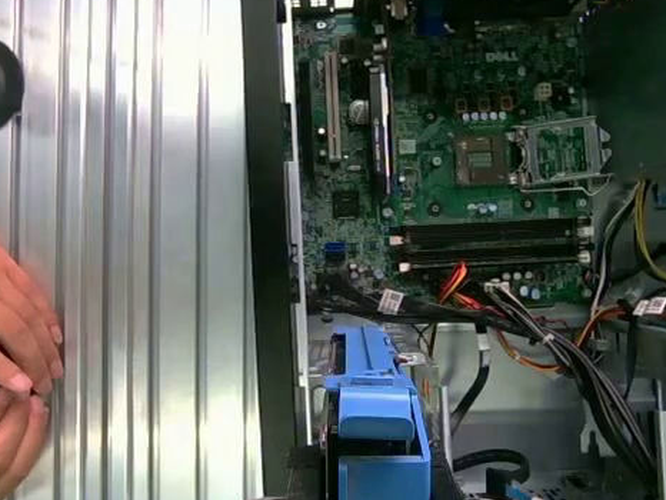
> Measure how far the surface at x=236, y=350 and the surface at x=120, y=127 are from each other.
about 21 cm
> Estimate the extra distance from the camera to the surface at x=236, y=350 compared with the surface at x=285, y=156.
about 16 cm
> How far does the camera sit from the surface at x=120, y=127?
about 48 cm
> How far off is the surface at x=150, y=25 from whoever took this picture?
about 48 cm
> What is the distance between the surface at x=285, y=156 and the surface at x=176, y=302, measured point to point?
about 22 cm
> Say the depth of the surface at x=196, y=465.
about 47 cm
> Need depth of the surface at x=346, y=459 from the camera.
about 13 cm
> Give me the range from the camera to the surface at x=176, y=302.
about 47 cm
